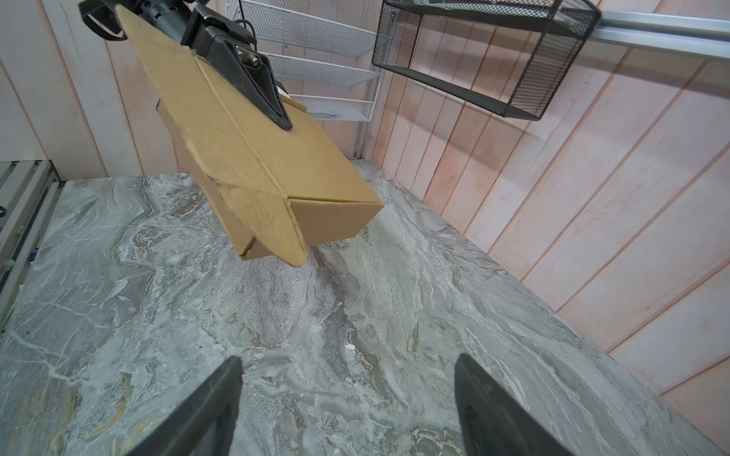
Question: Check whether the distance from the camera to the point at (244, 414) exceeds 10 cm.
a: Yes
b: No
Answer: a

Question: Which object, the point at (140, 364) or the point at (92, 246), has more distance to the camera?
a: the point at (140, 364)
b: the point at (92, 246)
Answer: b

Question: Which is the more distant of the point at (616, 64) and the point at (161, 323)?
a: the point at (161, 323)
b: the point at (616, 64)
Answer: b

